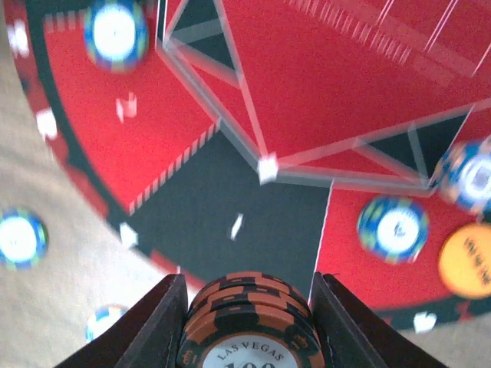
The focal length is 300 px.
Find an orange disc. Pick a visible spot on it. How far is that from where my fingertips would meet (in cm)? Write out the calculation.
Where the fingertips would meet: pixel (248, 291), depth ≈ 9.5 cm
Orange disc: pixel (464, 264), depth ≈ 20.5 cm
Ahead = object depth - fingertip depth = 20.5 - 9.5 = 11.0 cm
Right of the fingertips ≈ 15.1 cm
Down from the fingertips ≈ 2.2 cm
Straight-line distance = √(ahead² + right² + down²) = √(11.0² + 15.1² + 2.2²) = 18.8 cm
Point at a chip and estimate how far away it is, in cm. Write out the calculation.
Position in the image: (23, 231)
Opposite edges: (23, 208), (23, 268)
Size in the image = 268 - 208 = 60 px
Real size ≈ 4.3 cm
Depth = focal length × real size / size in the image = 300 × 4.3 / 60 = 21.5 cm
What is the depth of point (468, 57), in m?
0.199
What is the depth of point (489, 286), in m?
0.206
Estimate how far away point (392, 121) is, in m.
0.203
